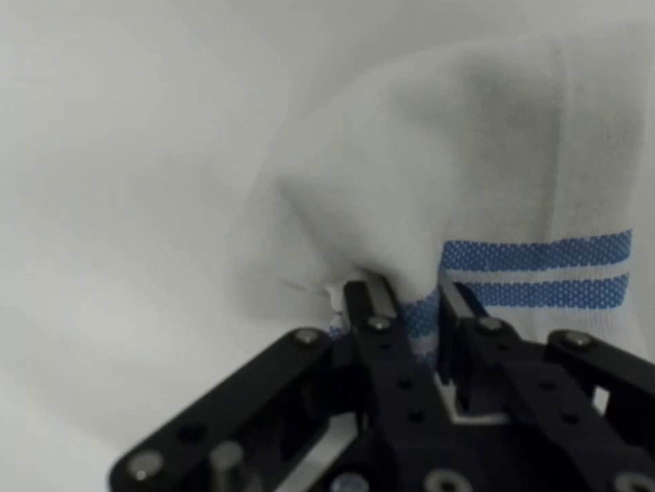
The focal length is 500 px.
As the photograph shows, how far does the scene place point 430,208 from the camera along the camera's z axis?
0.167 m

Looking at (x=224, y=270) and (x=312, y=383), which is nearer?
(x=312, y=383)

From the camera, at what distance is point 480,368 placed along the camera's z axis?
12.2 cm

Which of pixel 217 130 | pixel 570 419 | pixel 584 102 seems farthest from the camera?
pixel 217 130

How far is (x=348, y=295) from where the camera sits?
0.495ft

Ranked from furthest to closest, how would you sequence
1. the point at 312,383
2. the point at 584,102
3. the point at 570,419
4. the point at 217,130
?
the point at 217,130 > the point at 584,102 > the point at 312,383 > the point at 570,419

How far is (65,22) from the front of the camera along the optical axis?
0.175 metres

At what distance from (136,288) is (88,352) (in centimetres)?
3.5

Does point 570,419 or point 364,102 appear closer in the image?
point 570,419

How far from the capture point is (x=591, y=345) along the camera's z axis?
0.121 meters

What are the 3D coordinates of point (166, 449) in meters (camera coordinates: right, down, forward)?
(-0.027, 0.034, 0.084)

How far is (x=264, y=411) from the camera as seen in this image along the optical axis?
0.095 meters

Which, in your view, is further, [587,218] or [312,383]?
[587,218]

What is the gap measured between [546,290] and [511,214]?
0.095 feet

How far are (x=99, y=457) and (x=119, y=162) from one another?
12.5cm

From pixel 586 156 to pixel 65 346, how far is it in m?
0.204

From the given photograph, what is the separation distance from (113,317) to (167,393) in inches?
1.51

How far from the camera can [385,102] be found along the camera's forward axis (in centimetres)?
16.0

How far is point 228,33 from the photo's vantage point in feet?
0.581

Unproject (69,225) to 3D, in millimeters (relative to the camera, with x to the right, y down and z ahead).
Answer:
(-99, -8, 190)

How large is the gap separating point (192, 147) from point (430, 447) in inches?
5.60

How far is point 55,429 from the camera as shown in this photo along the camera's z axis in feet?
0.678

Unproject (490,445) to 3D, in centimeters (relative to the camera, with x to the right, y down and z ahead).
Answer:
(3.0, 3.6, 9.2)
